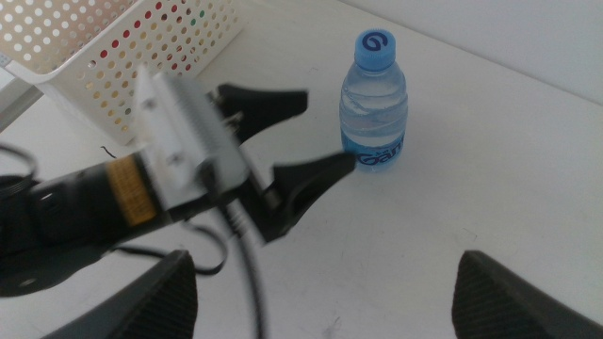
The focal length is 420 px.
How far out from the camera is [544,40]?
45.9 cm

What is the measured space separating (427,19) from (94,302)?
1.624 ft

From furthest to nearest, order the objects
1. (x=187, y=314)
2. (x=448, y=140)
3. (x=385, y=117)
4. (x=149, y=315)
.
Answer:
(x=448, y=140) > (x=385, y=117) > (x=187, y=314) > (x=149, y=315)

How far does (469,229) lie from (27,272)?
1.202 feet

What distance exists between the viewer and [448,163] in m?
0.456

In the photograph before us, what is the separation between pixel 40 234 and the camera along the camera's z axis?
23.2 cm

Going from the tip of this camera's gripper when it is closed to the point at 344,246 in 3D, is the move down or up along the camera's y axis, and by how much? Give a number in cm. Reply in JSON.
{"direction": "down", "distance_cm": 4.2}

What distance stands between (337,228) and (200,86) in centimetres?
24.5

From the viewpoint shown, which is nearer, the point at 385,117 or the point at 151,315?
the point at 151,315

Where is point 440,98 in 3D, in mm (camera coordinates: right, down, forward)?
(170, -86, 499)

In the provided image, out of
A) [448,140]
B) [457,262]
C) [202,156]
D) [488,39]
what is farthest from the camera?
[488,39]

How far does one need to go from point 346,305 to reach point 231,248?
12.7cm

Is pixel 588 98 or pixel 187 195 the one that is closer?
pixel 187 195

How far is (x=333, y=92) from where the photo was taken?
519 millimetres

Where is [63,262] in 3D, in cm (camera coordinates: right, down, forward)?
(-13.0, 5.1, 23.9)

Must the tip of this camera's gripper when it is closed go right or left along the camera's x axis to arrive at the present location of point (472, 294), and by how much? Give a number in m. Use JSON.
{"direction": "right", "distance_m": 0.037}

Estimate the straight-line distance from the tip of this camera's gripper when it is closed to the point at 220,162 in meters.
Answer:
0.118

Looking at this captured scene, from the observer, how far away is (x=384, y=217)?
0.432 metres

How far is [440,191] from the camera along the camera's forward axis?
441 mm

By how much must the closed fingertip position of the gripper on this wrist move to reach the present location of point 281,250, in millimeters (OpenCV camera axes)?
(-21, 47, 306)

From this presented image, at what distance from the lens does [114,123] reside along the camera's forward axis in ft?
1.544

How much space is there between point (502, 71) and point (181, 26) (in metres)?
0.379

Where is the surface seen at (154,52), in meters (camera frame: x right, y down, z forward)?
(-0.153, -0.131, 0.468)

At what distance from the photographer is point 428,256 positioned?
408mm

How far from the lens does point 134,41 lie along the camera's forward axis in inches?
17.04

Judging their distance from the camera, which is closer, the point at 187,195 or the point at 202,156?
the point at 202,156

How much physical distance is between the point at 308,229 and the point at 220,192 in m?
0.214
